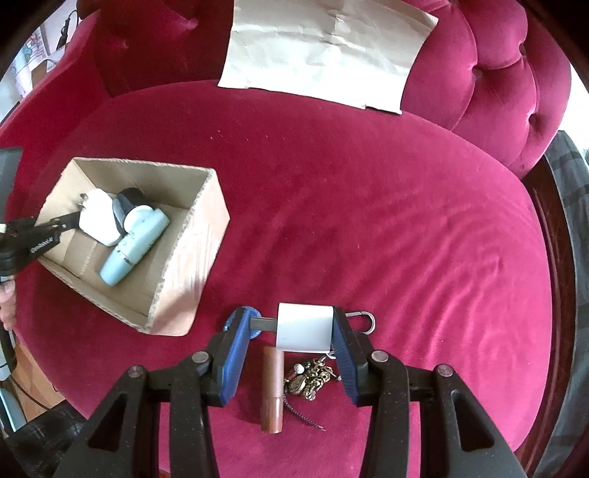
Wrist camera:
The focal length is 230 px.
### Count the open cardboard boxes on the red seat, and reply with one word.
One

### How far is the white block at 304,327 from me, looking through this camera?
Roughly 11.1 centimetres from the viewpoint.

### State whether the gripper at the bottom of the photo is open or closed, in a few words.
Partly open, around a white item

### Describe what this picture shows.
A robot gripper reaches over a red velvet tufted chair, around a white block-like item with a metal clip and trinkets near it, while an open cardboard box holding a few small items sits to the left.

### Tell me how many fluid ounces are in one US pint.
One US pint contains 16 US fluid ounces.

